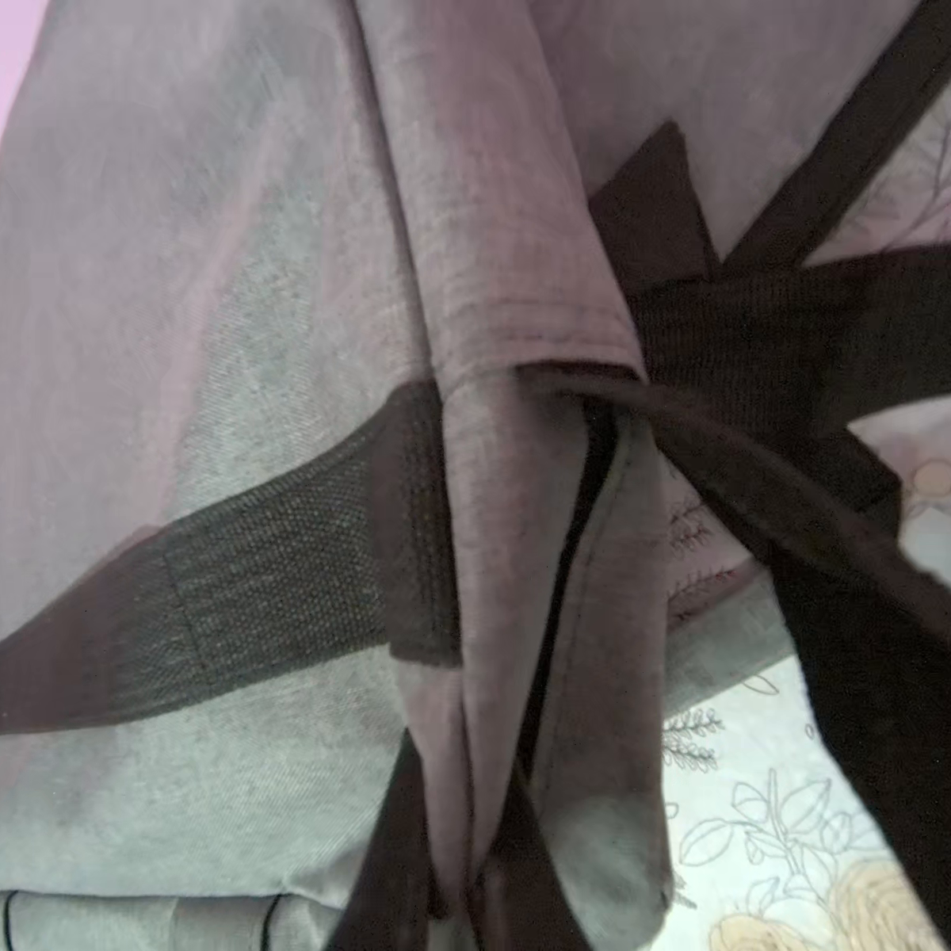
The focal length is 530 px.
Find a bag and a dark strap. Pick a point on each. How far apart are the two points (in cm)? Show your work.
Bag: pixel (322, 378), depth: about 10.5 cm
Dark strap: pixel (929, 34), depth: about 10.8 cm
Gap in the image plane: about 13.9 cm
Depth gap = 10.8 - 10.5 = 0.3 cm
Straight-line distance = sqrt(gap in the image plane^2 + depth gap^2) = sqrt(13.9^2 + 0.3^2) = 13.9 cm
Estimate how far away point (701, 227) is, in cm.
12.8
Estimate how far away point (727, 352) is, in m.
0.128
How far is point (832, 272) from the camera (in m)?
0.120
